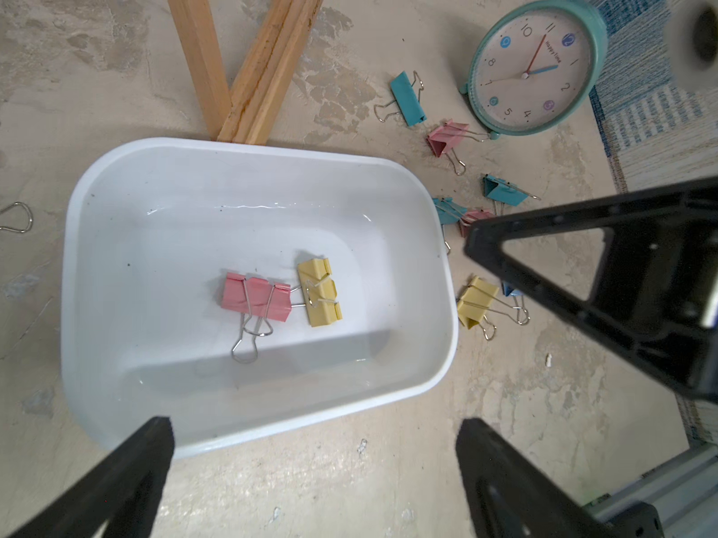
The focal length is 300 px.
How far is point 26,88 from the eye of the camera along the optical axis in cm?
17.6

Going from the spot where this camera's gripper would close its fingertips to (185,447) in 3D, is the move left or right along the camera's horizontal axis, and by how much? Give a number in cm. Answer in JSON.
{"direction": "left", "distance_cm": 7.2}

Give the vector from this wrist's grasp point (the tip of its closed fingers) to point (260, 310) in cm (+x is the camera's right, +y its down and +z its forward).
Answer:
(-6.1, -1.9, 12.0)

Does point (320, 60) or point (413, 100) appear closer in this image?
point (320, 60)

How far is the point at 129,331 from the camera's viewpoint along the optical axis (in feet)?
0.593

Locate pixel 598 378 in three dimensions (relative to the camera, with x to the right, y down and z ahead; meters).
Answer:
(0.294, 0.127, 0.424)

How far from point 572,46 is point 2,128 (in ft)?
1.579

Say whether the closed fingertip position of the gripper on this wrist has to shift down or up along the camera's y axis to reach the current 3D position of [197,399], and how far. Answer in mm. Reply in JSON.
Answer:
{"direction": "down", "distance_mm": 35}

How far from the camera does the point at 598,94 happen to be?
60.6 cm

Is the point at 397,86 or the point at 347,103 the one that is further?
the point at 397,86

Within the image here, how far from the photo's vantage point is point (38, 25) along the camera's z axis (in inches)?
7.28

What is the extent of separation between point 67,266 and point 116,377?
0.267 ft

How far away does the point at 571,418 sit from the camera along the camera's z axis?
38.5cm

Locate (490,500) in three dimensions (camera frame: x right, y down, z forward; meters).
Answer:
(0.035, 0.059, 0.089)

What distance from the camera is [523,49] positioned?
0.343 m

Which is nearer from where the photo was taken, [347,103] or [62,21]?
[62,21]

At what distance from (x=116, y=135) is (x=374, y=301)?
0.791ft

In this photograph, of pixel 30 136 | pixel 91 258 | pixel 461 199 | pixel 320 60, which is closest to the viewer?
pixel 91 258

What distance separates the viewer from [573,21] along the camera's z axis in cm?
30.6

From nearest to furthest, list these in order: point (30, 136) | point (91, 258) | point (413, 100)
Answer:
point (91, 258)
point (30, 136)
point (413, 100)

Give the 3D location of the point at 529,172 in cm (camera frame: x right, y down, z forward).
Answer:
(22.5, -12.3, 43.8)

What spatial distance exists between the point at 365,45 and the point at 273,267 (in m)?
0.266

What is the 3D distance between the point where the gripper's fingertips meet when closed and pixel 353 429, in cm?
17.3

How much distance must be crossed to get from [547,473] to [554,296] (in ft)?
1.007

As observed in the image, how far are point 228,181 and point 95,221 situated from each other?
0.084 metres

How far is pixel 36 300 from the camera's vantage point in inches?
6.39

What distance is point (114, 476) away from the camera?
0.062 m
